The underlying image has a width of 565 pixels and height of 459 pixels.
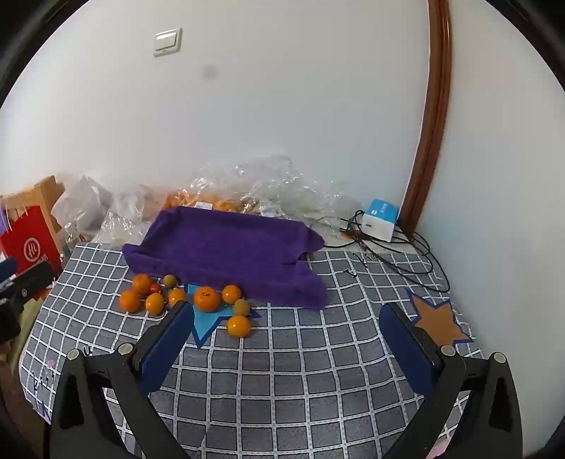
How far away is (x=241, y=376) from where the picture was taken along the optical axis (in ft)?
0.790

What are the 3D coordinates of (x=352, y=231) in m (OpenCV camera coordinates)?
(0.171, -0.023, 0.542)

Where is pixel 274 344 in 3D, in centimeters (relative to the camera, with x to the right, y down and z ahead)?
(-1.7, 15.0, 28.9)

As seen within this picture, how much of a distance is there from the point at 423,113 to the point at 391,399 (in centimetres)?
73.6

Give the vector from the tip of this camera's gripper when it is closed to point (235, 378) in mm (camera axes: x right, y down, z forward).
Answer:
(-67, 144, 108)

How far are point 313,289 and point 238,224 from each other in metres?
0.259

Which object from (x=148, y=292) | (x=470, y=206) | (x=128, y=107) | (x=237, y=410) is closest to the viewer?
(x=237, y=410)

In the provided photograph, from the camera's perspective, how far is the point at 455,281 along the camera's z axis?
1.433 ft

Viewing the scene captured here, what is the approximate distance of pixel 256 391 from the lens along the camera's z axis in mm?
225

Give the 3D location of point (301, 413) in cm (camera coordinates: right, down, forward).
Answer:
(1.9, 21.4, 20.6)

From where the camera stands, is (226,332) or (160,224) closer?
(226,332)

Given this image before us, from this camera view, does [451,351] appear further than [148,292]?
No

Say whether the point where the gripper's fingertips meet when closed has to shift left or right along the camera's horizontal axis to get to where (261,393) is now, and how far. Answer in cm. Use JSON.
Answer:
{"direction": "left", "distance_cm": 3.2}

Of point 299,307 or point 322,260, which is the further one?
point 322,260

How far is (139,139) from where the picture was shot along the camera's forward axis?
0.518 metres

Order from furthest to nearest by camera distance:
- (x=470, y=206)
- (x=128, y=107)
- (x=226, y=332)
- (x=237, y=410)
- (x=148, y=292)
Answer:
(x=128, y=107), (x=470, y=206), (x=148, y=292), (x=226, y=332), (x=237, y=410)

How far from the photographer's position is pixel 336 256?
0.460 m

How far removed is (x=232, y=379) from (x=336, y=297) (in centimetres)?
22.6

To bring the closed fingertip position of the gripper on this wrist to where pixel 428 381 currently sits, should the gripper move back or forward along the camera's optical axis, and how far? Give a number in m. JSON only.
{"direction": "back", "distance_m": 0.077}

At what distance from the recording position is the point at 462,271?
0.416 meters

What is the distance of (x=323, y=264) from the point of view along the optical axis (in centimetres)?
44.0

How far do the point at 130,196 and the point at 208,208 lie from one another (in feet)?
0.770

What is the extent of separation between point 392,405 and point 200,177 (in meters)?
0.654

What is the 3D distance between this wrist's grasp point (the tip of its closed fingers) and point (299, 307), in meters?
0.233

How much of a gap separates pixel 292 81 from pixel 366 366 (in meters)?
0.645

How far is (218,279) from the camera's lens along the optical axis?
1.143ft

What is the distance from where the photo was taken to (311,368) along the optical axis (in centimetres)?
25.9
